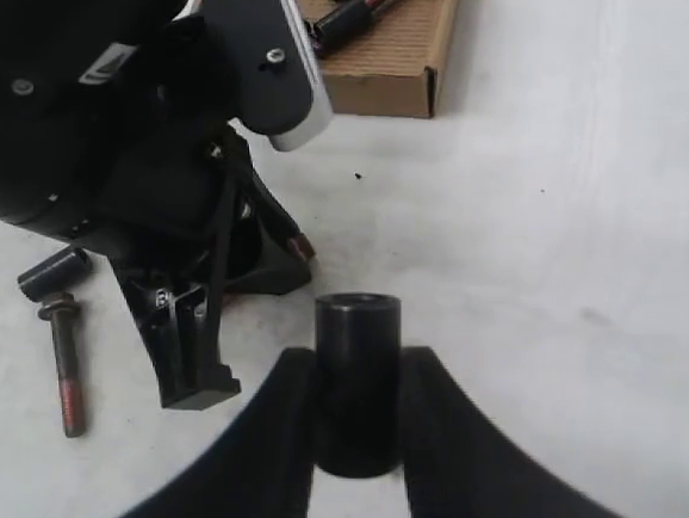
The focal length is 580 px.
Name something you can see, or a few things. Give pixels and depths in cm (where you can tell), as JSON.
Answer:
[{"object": "cardboard box", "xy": [386, 69]}, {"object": "black sleeve", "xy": [359, 386], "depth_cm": 11.1}]

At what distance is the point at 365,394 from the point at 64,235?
0.120m

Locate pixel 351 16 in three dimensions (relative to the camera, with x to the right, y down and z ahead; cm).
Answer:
(0.4, -14.9, 35.4)

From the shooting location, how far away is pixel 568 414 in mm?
254

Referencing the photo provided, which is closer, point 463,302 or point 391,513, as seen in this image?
point 391,513

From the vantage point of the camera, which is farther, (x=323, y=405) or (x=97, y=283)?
(x=97, y=283)

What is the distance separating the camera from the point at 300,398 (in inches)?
3.78

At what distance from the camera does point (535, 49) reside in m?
0.337

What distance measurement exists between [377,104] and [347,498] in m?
0.203

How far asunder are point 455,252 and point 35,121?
7.94 inches

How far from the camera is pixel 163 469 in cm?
27.8

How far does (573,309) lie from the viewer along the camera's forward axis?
27.1cm

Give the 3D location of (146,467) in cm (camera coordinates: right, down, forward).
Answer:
(-9.2, 9.6, 28.0)

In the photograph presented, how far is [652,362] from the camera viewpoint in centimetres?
25.6

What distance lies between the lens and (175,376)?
0.642ft

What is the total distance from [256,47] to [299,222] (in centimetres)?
15.8

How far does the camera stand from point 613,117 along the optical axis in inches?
12.15

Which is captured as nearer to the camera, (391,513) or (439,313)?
(391,513)
